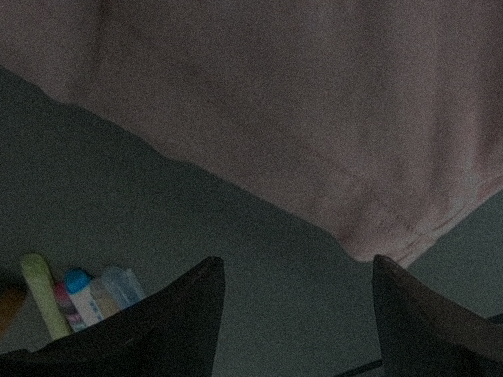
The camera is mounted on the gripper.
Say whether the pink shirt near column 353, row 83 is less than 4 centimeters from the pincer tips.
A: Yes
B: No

B: No

